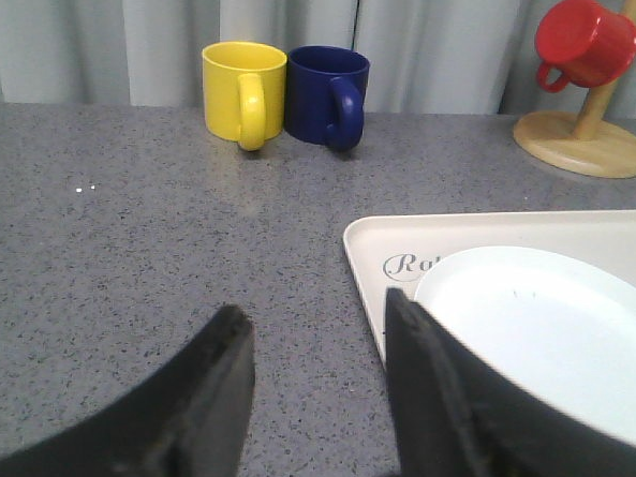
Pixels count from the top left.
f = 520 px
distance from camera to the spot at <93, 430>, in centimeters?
7.1 cm

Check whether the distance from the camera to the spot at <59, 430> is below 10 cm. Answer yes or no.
no

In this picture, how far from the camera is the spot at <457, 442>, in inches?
3.2 in

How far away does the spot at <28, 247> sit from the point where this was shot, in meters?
0.394 m

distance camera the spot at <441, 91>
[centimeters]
64.9 cm

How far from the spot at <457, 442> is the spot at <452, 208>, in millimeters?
424 mm

